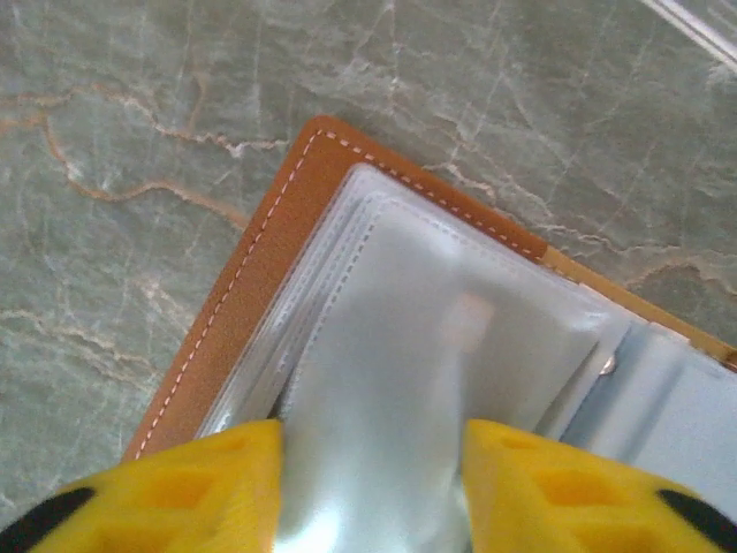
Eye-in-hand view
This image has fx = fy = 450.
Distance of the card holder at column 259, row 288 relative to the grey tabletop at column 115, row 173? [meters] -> Best guess: 0.04 m.
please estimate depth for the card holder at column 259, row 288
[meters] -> The camera is 0.10 m from the card holder at column 259, row 288.
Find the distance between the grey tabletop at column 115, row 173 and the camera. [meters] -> The camera is 0.11 m from the grey tabletop at column 115, row 173.
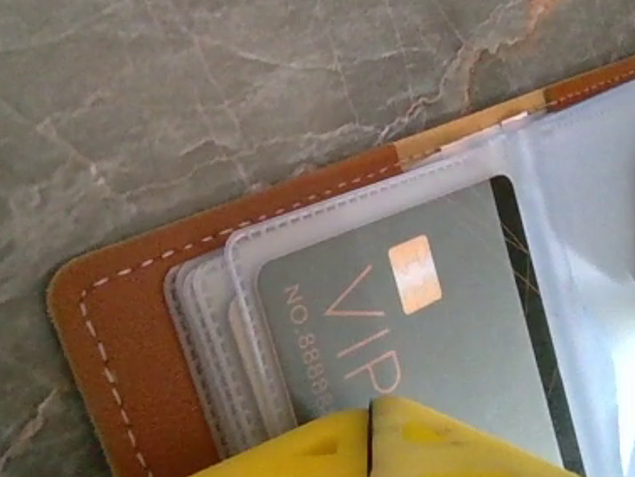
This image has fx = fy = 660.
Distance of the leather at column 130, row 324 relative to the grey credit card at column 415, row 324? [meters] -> Best guess: 0.05 m.
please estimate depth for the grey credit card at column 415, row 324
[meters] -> The camera is 0.11 m from the grey credit card at column 415, row 324.
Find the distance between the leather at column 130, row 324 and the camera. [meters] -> The camera is 0.09 m from the leather at column 130, row 324.
